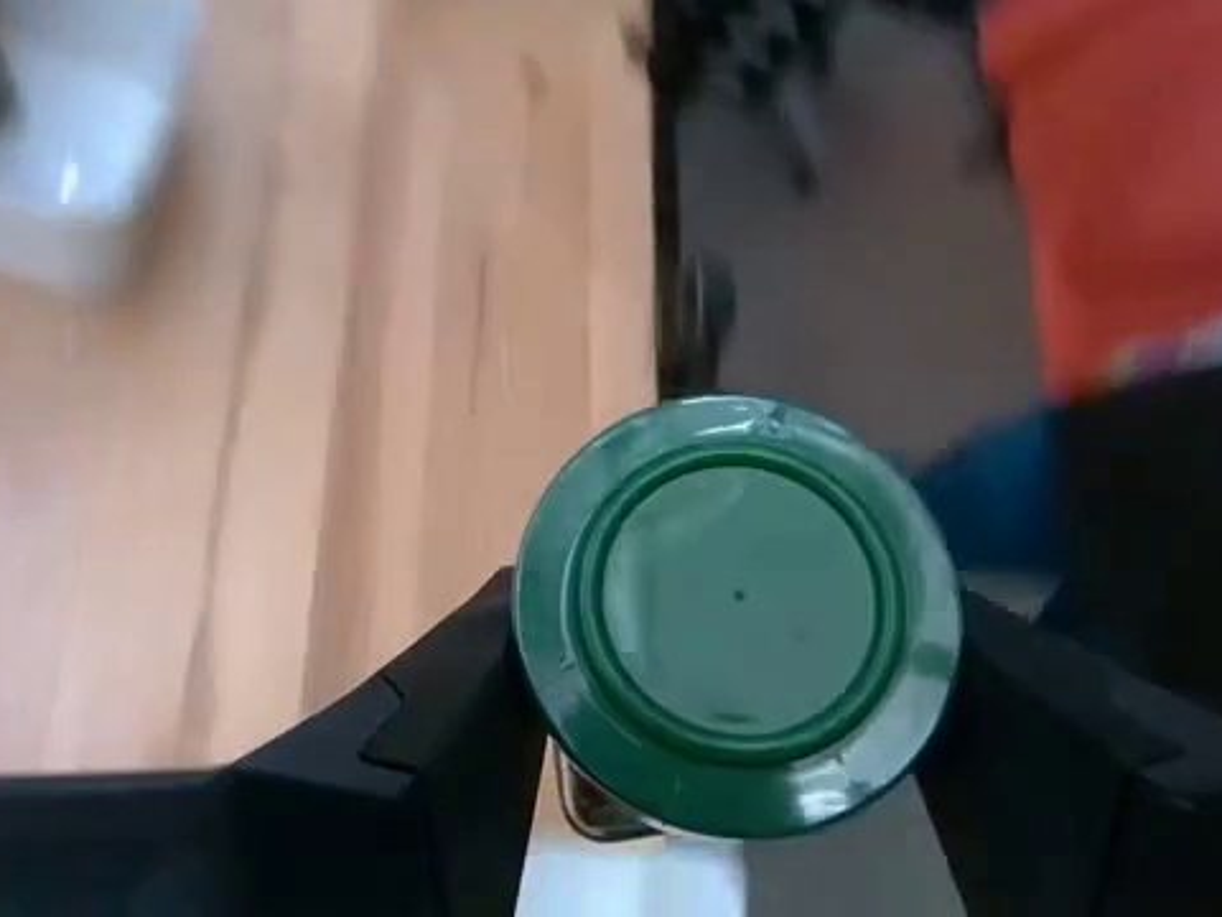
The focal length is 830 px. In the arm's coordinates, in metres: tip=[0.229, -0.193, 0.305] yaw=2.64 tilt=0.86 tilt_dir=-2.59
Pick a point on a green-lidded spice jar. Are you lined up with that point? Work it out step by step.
Green-lidded spice jar: pixel (737, 612)
Where the gripper would land if it went straight down: (704, 611)
Error right in the image ~ -0.014 m (as if seen from straight overhead; perspective puts the point's pixel right of the landing spot)
Error up in the image ~ -0.005 m
Image right, in the arm's axes = (cos(yaw), sin(yaw)) = (cos(2.64), sin(2.64)) = (-0.877, 0.481)
Image up, in the arm's axes = (-sin(yaw), cos(yaw)) = (-0.481, -0.877)
Move = error right * image right + error up * image up = -0.014 * (-0.877, 0.481) + (-0.005) * (-0.481, -0.877) = (0.015, -0.002) m
New position = tip + move = (0.229, -0.193) + (0.015, -0.002) = (0.244, -0.195) m
Distance to move = sqrt(0.015**2 + (-0.002)**2) = 0.015 m
Lined up (within 0.02 m)? 0.015 < 0.02, so yes
